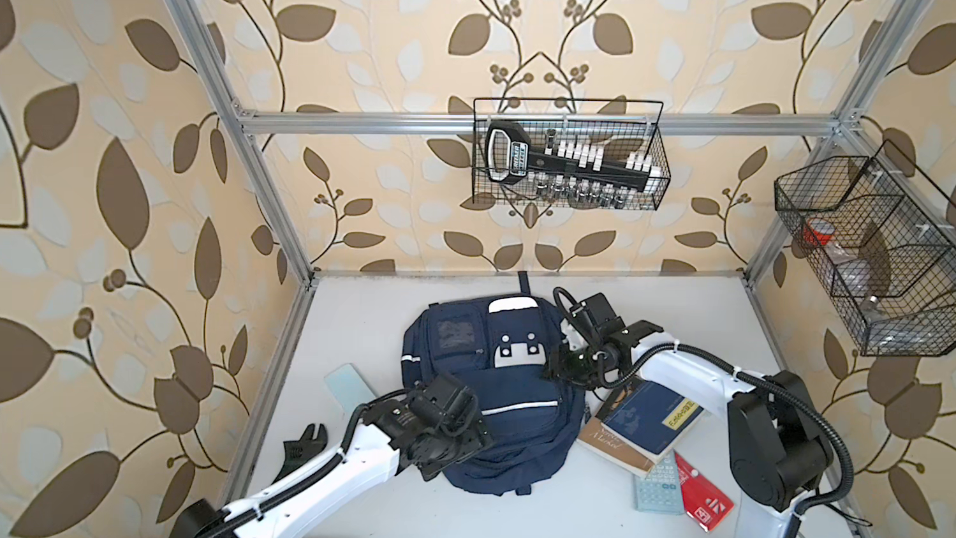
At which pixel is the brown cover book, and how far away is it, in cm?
(599, 440), 91.1 cm
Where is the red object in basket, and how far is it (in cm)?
(817, 234), 82.3 cm
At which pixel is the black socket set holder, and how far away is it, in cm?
(573, 173), 87.6 cm
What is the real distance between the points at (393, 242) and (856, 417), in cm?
107.3
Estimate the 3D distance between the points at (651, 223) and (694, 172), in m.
0.153
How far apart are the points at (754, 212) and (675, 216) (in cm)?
18.4
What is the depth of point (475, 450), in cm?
72.5
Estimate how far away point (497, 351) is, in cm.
101.8
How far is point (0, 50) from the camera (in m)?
0.522
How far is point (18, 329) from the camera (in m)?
0.544
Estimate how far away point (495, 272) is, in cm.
127.2
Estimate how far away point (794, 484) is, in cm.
50.3
